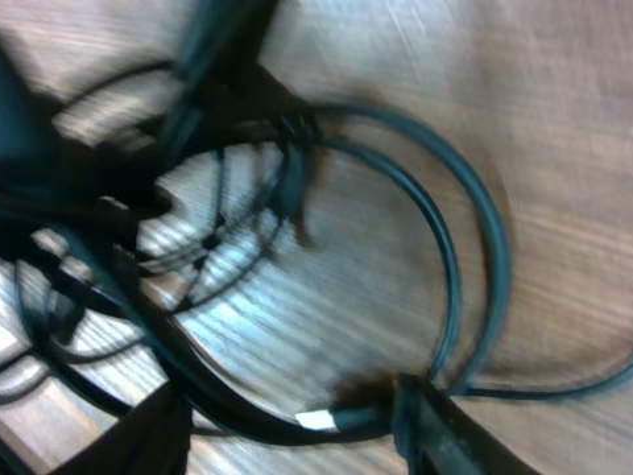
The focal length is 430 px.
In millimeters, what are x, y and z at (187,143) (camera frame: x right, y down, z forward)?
(-30, -22, 99)

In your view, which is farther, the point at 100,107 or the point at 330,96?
the point at 100,107

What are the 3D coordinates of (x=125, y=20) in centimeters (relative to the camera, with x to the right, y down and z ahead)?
(-6.7, -7.6, 14.6)

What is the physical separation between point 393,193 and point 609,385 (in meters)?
0.068

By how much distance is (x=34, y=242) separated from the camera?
0.266 feet

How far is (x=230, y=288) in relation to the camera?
0.152 metres

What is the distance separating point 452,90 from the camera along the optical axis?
4.01 inches

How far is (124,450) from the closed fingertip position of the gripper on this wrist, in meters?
0.043

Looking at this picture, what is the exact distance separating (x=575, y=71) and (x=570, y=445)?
8.9 cm

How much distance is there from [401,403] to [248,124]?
0.264 feet

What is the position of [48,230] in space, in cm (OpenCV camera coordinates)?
(-5.0, -0.1, 7.7)

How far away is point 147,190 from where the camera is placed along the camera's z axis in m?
0.096

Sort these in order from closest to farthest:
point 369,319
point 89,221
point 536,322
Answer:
point 89,221, point 536,322, point 369,319

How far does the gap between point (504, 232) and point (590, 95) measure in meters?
0.034

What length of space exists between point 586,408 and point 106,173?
4.83 inches

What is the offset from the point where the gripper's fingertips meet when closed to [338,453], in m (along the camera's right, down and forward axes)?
(0.011, 0.039, 0.052)

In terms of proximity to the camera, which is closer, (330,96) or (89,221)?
(89,221)

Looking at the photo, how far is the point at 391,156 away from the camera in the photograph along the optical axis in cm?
11.3

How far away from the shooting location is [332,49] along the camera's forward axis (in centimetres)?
11.3

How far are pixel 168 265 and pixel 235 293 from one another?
0.110 ft

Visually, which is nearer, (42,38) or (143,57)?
(143,57)

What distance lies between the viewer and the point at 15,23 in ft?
0.580

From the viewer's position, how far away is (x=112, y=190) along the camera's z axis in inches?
3.51

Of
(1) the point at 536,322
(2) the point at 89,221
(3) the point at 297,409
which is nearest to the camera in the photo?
(2) the point at 89,221

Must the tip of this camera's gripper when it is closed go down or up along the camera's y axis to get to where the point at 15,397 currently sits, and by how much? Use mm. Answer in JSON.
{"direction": "down", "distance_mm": 72}

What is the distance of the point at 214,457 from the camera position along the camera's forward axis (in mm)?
181

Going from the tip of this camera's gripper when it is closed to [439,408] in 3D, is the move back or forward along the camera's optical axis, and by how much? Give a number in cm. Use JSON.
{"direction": "back", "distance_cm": 1.9}
